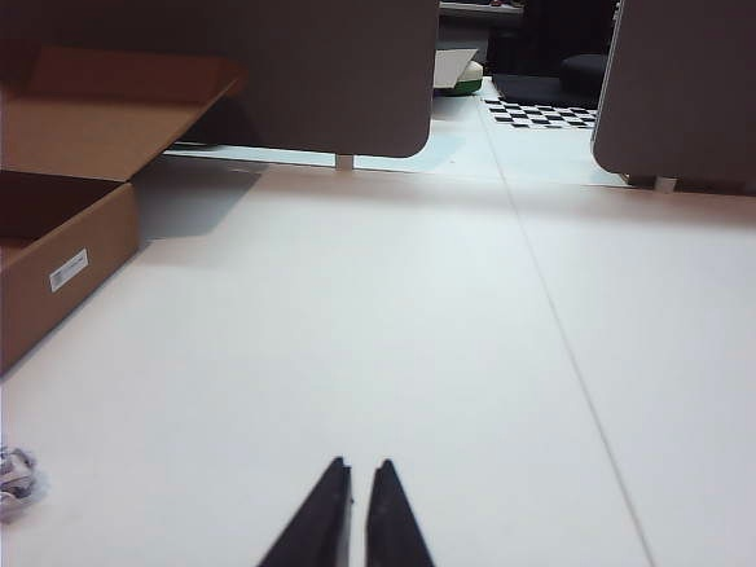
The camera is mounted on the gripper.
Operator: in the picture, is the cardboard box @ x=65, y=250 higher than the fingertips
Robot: Yes
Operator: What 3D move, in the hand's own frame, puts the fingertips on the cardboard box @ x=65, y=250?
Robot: 23.5 cm to the left / 12.3 cm down / 27.2 cm forward
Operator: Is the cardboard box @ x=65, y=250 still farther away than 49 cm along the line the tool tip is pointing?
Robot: No
